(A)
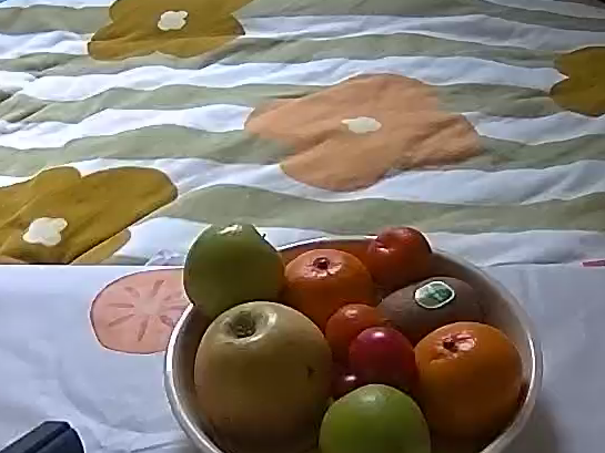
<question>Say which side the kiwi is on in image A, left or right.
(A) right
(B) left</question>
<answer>A</answer>
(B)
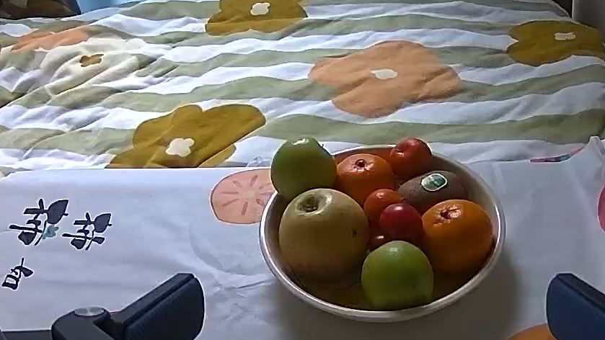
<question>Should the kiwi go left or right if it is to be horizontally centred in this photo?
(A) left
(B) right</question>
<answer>A</answer>
